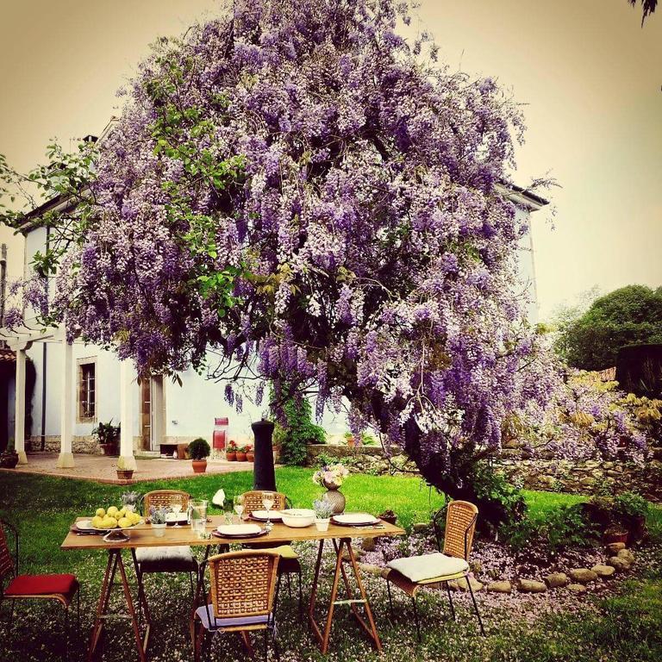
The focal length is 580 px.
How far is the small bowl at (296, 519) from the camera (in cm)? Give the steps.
Edge pixels: (281, 518), (315, 518)
True size: about 20.2 cm
Apparent size = 315 - 281 = 34 px
Depth = focal length * true size / apparent size = 580 * 20.2 / 34 = 344.6 cm
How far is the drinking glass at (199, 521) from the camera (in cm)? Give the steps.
Edge pixels: (202, 500), (202, 538)
True size: about 20.7 cm
Apparent size = 538 - 500 = 38 px
Depth = focal length * true size / apparent size = 580 * 20.7 / 38 = 315.9 cm
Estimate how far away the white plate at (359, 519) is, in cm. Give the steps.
Edge pixels: (330, 520), (380, 520)
True size: about 29.1 cm
Apparent size = 380 - 330 = 50 px
Depth = focal length * true size / apparent size = 580 * 29.1 / 50 = 337.6 cm
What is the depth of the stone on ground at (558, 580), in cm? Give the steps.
Edge pixels: (544, 580), (569, 578)
True size: about 17.1 cm
Apparent size = sqrt((569 - 544)^2 + (580 - 578)^2) = 25 px
Depth = focal length * true size / apparent size = 580 * 17.1 / 25 = 396.7 cm
